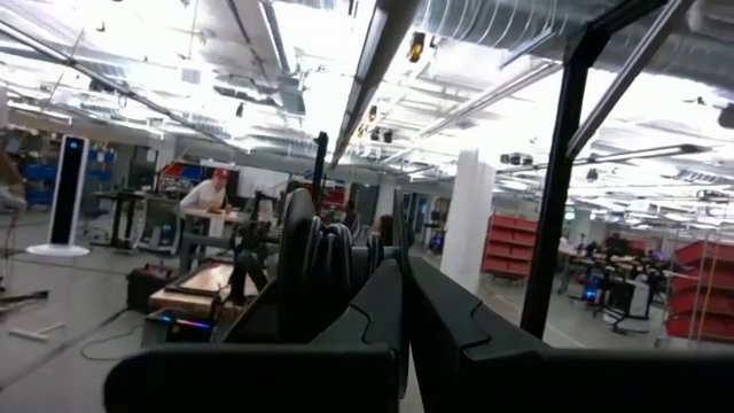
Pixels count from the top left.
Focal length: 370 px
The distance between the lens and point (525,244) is 555cm.
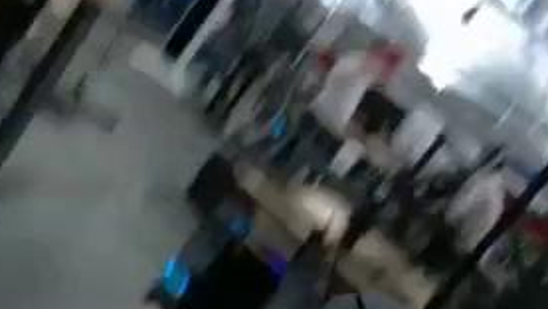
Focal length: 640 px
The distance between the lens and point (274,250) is 241cm.
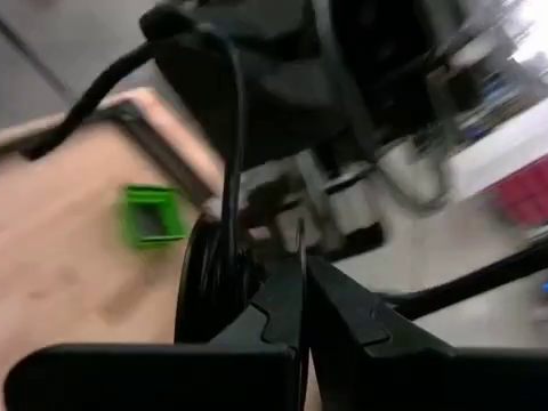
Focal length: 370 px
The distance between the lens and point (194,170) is 89cm.
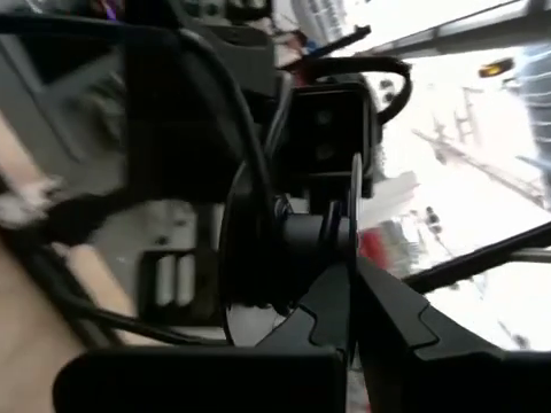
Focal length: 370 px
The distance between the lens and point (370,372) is 8cm.
